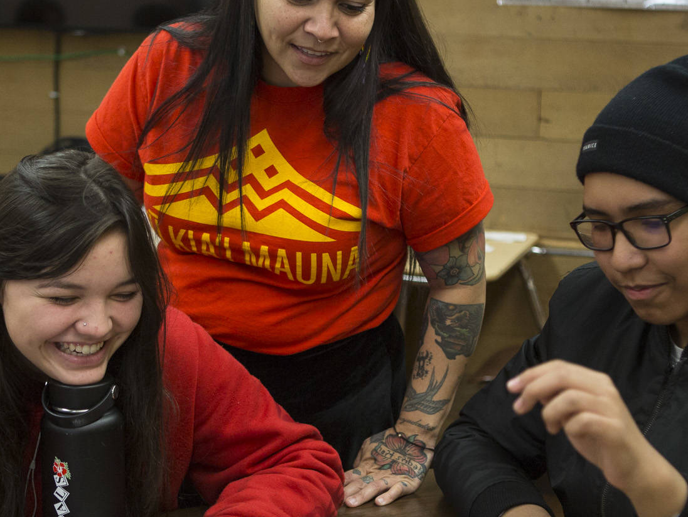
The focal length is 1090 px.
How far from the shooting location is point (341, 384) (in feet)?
5.48

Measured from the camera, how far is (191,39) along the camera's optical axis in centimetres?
158

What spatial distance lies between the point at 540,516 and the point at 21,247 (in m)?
0.65

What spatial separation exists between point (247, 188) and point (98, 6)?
208 cm

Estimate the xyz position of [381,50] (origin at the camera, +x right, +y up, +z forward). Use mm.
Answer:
(54, 294, 1576)

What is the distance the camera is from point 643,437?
90cm

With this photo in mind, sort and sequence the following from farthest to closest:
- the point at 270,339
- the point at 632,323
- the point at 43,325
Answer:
the point at 270,339, the point at 632,323, the point at 43,325

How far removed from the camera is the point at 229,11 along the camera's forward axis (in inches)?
60.6

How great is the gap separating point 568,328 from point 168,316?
52 cm

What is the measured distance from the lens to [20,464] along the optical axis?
1203mm

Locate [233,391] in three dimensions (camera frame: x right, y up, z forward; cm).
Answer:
(-14, -17, 136)

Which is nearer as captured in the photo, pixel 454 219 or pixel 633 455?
pixel 633 455

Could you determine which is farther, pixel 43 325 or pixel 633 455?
pixel 43 325

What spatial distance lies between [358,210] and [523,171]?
1775mm

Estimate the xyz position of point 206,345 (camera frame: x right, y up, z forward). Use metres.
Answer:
(-0.17, -0.11, 1.37)

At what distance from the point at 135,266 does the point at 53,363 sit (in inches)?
5.3

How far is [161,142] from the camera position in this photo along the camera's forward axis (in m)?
1.58

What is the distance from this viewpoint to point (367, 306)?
5.37ft

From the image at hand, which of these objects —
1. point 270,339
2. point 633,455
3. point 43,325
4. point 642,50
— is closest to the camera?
point 633,455

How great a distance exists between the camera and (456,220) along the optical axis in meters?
1.55

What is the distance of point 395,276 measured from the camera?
1.67 metres

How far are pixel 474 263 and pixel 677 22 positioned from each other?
5.57 feet

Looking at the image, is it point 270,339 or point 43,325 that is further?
point 270,339
